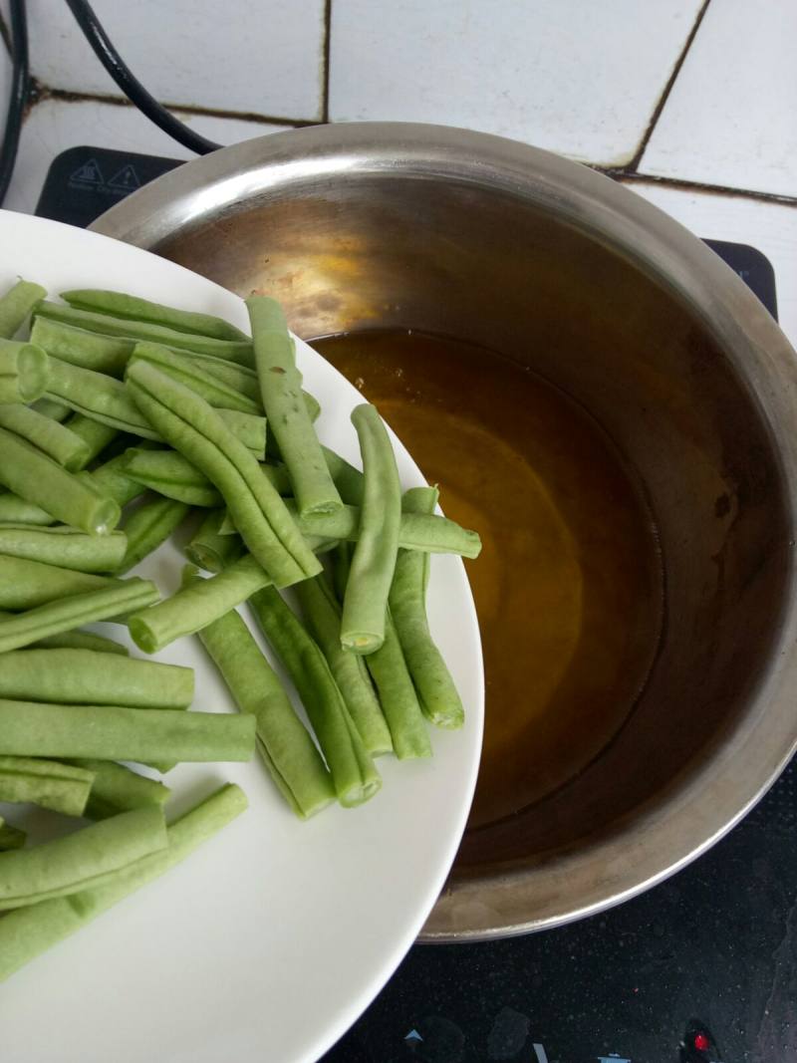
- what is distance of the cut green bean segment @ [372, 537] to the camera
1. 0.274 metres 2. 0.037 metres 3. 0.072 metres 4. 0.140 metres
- 1
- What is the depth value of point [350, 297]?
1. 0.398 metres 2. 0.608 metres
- 1
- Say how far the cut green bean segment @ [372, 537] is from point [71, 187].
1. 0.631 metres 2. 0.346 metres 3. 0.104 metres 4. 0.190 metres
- 4
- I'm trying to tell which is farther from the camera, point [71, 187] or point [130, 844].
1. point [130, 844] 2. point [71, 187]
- 2
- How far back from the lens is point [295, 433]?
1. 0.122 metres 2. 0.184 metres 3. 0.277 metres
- 3
